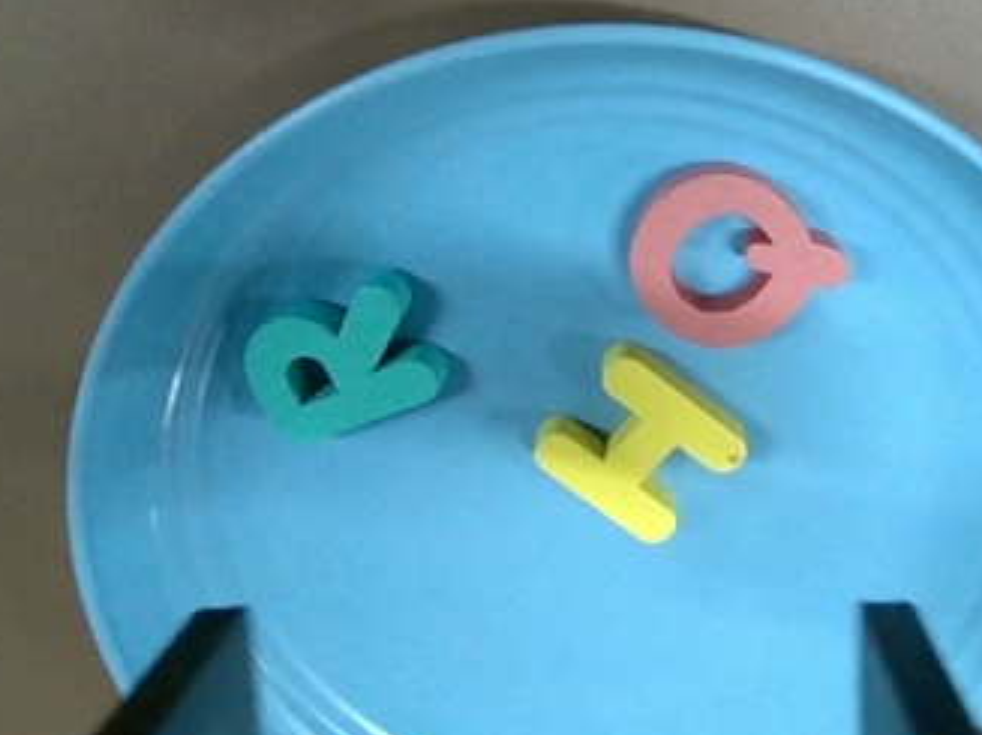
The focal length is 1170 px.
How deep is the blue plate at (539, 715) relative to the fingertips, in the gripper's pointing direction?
71 millimeters

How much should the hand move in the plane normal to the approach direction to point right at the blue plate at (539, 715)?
left 8 millimeters and down 54 millimeters

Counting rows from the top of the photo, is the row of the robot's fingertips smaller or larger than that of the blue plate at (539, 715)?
smaller

